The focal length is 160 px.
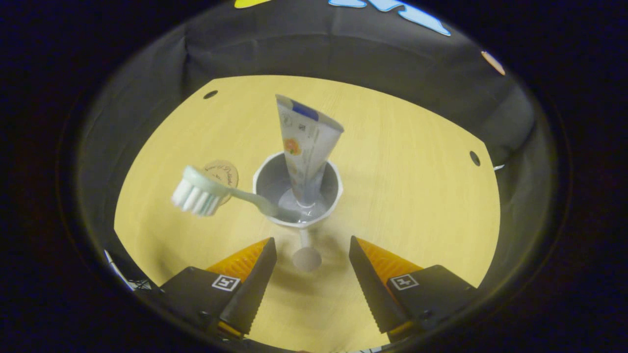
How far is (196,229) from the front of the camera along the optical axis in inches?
7.72

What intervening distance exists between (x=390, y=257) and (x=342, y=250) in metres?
0.098

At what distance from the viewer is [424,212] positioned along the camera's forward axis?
0.680 feet

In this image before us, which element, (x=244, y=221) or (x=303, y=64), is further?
(x=303, y=64)

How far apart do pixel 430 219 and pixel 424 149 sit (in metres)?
0.162

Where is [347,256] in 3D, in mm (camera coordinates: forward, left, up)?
(185, -43, -113)

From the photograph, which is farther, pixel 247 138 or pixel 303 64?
pixel 303 64

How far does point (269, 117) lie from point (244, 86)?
0.237m

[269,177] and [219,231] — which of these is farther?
[219,231]

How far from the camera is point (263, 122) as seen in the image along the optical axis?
0.288 metres

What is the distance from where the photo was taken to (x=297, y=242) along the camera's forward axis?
196mm

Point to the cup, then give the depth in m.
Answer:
[271, 181], 0.165 m

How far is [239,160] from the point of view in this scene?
25.0 centimetres

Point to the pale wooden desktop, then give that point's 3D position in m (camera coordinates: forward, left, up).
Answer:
(417, 162), at (0.247, -0.189, 0.041)

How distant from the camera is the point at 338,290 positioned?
0.537ft

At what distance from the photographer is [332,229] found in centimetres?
20.2

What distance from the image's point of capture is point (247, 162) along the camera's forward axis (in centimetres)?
24.8

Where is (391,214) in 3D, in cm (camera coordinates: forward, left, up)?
(20.9, -11.1, -5.5)

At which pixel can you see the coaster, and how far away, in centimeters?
(222,172), 23.9 centimeters

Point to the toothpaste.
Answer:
[306, 142]

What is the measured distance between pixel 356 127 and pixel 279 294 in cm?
34.5

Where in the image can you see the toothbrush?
(216, 191)
